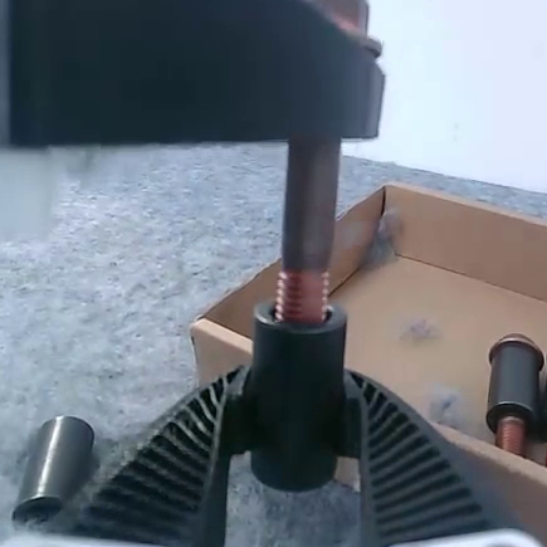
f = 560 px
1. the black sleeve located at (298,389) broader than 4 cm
no
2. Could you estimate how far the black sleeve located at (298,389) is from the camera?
0.11 m
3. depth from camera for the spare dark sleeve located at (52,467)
0.18 m
